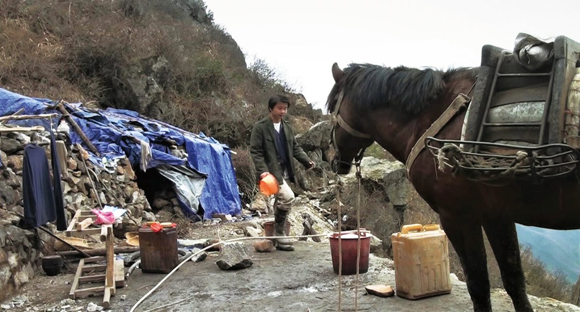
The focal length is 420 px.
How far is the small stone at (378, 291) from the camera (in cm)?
378.5
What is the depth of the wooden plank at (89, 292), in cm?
399.8
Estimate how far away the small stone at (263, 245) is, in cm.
576.2
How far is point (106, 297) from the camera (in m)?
3.814
